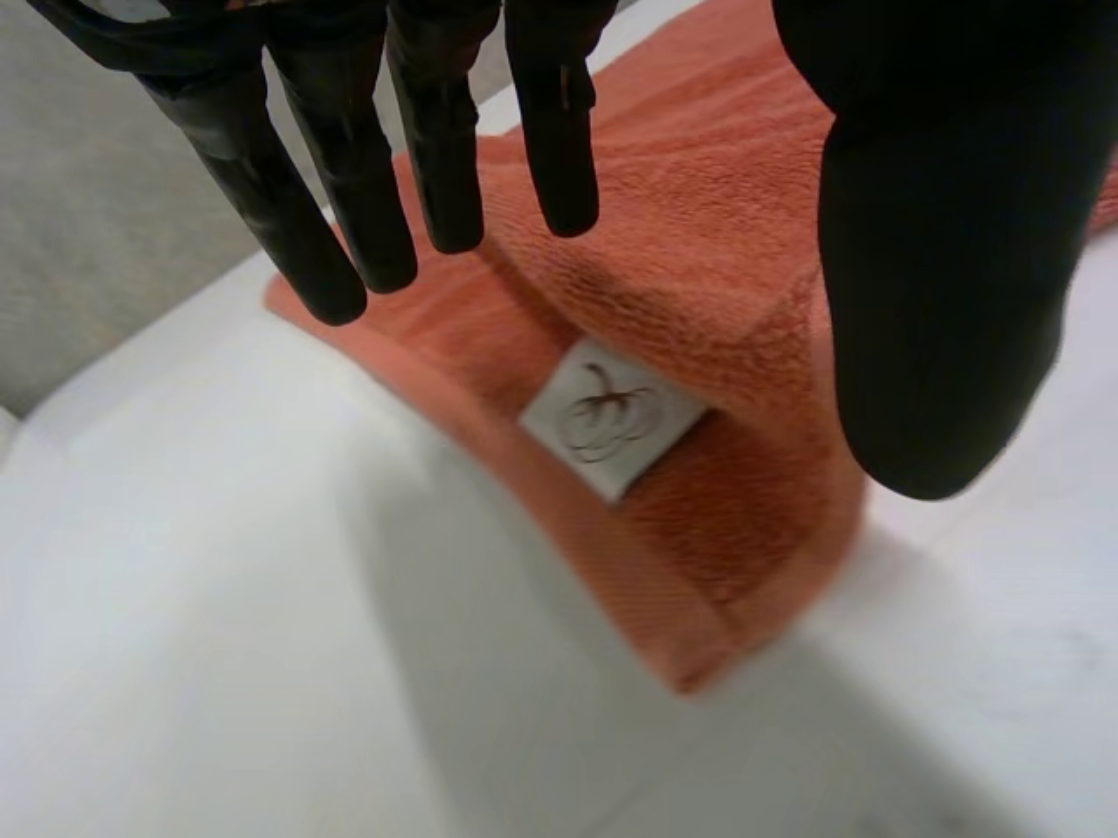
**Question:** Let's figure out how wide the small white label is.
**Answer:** 3.4 cm

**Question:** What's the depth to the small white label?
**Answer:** 18.2 cm

